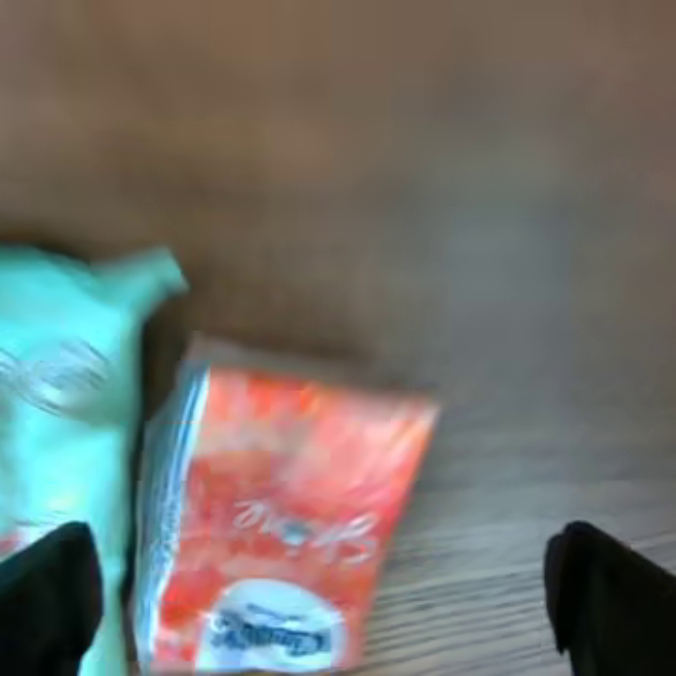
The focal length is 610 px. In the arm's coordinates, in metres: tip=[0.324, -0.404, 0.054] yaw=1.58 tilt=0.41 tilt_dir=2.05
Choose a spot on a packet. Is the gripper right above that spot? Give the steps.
Packet: pixel (282, 459)
Where the gripper would land: (271, 465)
Gap right in the image ≈ 0.002 m
Gap up in the image ≈ 0.001 m
Image right, in the arm's axes = (cos(yaw), sin(yaw)) = (cos(1.58), sin(1.58)) = (-0.009, 1.000)
Image up, in the arm's axes = (-sin(yaw), cos(yaw)) = (-1.000, -0.009)
Move = gap right × image right + gap up × image up = 0.002 × (-0.009, 1.000) + 0.001 × (-1.000, -0.009) = (-0.001, 0.002) m
Goal = tip + move = (0.324, -0.404) + (-0.001, 0.002) = (0.323, -0.402) m
Distance to move = √((-0.001)² + 0.002²) = 0.002 m
Lined up (within 0.02 m)? 0.002 < 0.02, so yes
